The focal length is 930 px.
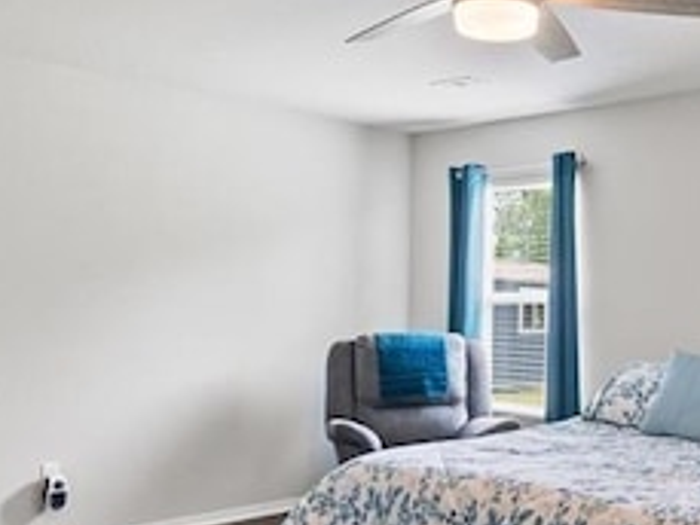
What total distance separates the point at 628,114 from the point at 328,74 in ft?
5.54

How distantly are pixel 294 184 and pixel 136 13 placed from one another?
200 cm

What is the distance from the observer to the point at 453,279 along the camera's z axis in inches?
245

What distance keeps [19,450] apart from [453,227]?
9.15 ft

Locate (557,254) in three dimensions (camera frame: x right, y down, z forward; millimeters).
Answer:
(1240, -48, 5459)

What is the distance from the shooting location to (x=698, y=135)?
487cm

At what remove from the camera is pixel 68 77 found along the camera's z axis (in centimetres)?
540

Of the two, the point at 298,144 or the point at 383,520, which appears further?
the point at 298,144

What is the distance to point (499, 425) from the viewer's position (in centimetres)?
512

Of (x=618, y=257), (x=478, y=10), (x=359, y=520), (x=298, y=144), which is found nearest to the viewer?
(x=478, y=10)

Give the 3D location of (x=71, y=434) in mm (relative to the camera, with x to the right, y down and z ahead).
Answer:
(-1384, 920, 5341)

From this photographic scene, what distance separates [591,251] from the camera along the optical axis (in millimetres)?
5412

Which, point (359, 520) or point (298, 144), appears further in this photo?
point (298, 144)

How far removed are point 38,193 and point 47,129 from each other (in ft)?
1.09

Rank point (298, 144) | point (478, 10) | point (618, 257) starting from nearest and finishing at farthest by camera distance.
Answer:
point (478, 10), point (618, 257), point (298, 144)

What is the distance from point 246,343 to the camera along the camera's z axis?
236 inches

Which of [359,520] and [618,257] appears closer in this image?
[359,520]

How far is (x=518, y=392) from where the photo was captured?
6.03 meters

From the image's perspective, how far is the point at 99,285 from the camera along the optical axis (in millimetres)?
5464

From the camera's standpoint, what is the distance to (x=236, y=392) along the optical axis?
596cm

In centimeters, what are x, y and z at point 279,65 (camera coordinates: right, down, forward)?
(-31, -99, 506)

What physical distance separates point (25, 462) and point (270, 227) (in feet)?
6.21

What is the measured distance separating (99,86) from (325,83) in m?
1.16
